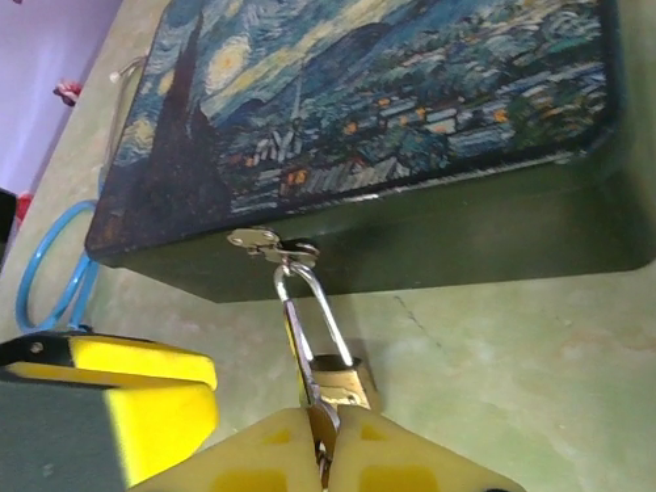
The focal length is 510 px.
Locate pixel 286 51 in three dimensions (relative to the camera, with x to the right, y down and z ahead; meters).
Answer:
(-0.017, -0.080, 0.208)

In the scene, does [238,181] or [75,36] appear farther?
[75,36]

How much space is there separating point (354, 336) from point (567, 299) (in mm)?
94

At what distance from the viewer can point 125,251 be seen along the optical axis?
23.3cm

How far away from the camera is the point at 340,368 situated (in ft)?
0.68

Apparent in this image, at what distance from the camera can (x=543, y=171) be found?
12.3 cm

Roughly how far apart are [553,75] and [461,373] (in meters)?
0.12

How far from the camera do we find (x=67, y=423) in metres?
0.14

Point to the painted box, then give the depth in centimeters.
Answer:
[389,80], 16.3 centimeters

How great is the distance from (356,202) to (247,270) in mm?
95

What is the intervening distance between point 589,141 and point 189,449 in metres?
0.14

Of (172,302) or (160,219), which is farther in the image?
(172,302)

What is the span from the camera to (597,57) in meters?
0.12

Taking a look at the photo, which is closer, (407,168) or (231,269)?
(407,168)

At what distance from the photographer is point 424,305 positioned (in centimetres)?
22.5

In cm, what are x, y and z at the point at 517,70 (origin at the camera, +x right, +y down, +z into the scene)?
(5.0, -4.6, 13.4)

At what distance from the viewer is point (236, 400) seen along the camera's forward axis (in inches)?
10.73

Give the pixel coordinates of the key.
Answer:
[318,427]

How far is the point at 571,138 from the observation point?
11.8 cm
